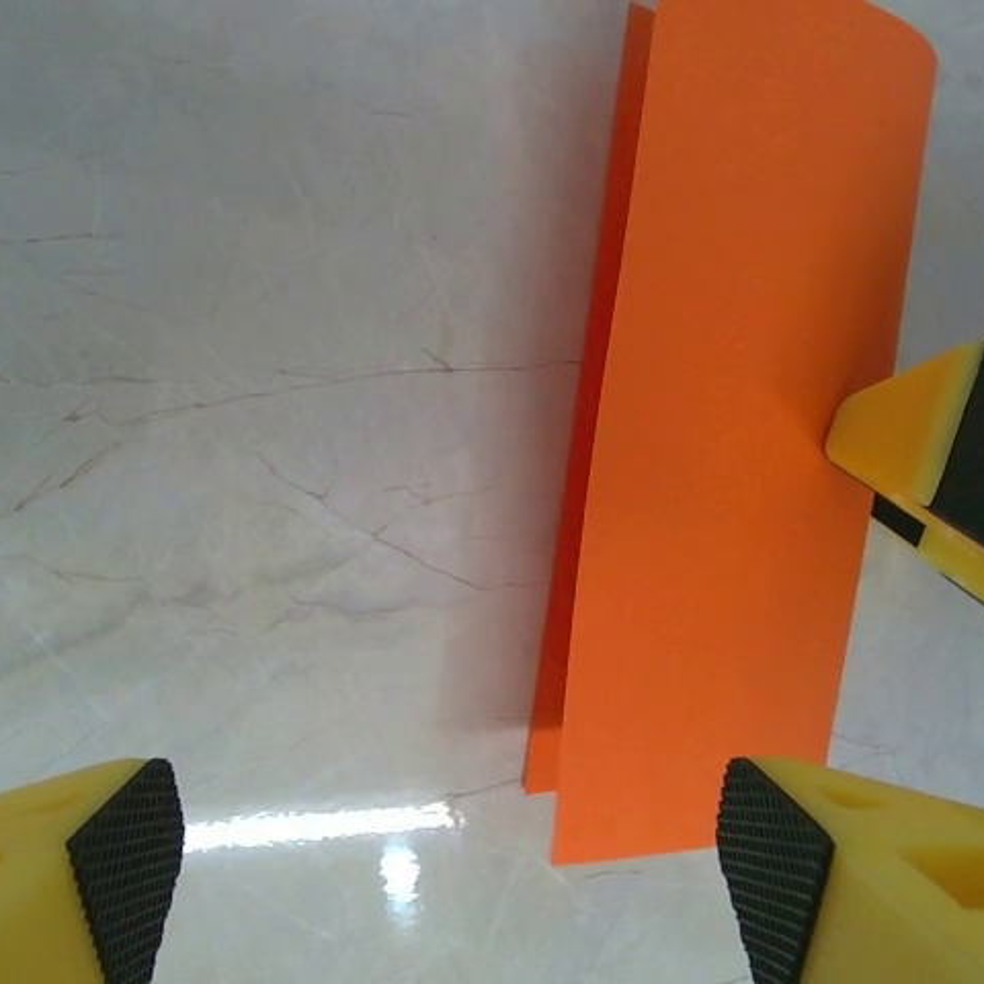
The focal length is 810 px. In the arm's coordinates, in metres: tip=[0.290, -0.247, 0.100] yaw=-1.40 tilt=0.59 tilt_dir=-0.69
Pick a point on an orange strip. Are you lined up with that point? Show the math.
Orange strip: pixel (784, 132)
Where the gripper would land: (263, 637)
Error right in the picture ≈ 0.109 m
Error up in the picture ≈ 0.106 m
Picture right, in the arm's axes = (cos(yaw), sin(yaw)) = (cos(-1.40), sin(-1.40)) = (0.170, -0.985)
Picture up, in the arm's axes = (-sin(yaw), cos(yaw)) = (0.985, 0.170)
Move = error right × picture right + error up × picture up = 0.109 × (0.170, -0.985) + 0.106 × (0.985, 0.170) = (0.123, -0.089) m
Target = tip + move = (0.290, -0.247) + (0.123, -0.089) = (0.413, -0.336) m
Distance to move = √(0.123² + (-0.089)²) = 0.152 m
Lined up (within 0.02 m)? 0.152 ≥ 0.02, so no
